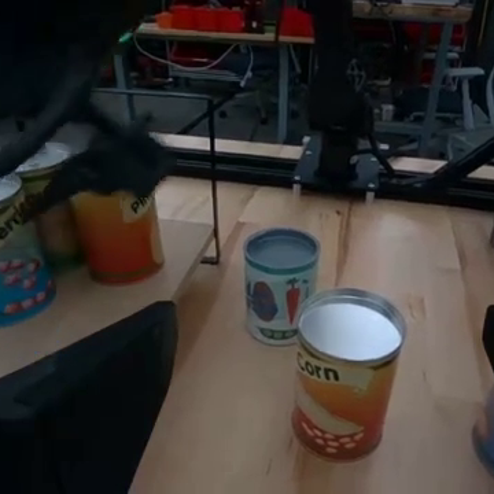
[request] If this photo were flipped top-to-bottom, would the orange can at pixel x=117, y=227 be to the right or left of the corn can at pixel x=346, y=371?
[reply] left
[request] Which side of the orange can at pixel x=117, y=227 would I tap, right or left as seen in the image, to move it closer to the corn can at pixel x=346, y=371?
[reply] left
[request] If objects were handed over in order from the top of the image to the bottom, which of the orange can at pixel x=117, y=227 or the corn can at pixel x=346, y=371 would be handed over first?
[reply] the orange can
